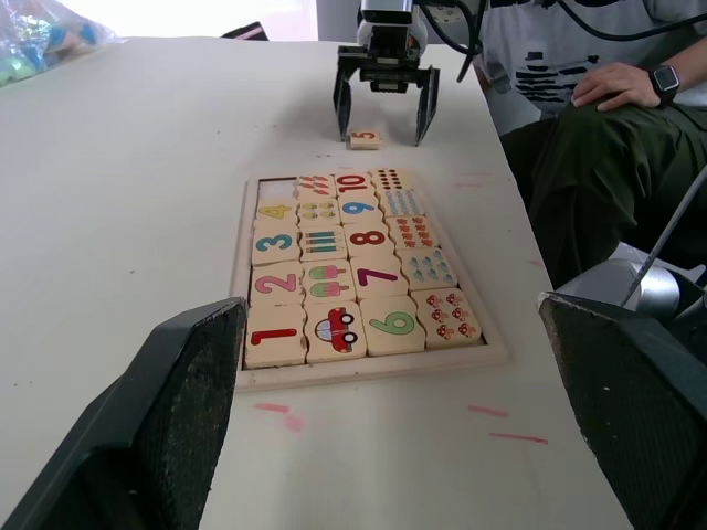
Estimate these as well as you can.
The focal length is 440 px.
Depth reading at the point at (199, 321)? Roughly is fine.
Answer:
79 millimeters
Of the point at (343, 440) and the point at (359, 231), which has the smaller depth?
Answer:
the point at (343, 440)
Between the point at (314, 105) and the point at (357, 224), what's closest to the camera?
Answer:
the point at (357, 224)
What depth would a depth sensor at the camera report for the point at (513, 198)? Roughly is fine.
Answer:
323 millimeters
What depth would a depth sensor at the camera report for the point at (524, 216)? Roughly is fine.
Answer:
304 millimeters
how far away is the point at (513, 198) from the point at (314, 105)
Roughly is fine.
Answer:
255 millimeters
